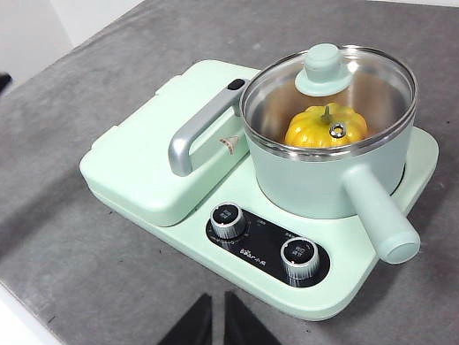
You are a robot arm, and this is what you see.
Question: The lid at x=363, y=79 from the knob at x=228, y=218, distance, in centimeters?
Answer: 18.8

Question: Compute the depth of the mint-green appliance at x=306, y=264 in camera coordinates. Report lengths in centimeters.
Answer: 34.3

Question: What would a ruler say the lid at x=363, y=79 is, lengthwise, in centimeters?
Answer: 15.7

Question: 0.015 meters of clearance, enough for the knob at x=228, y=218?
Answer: No

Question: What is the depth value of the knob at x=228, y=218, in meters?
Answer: 0.393

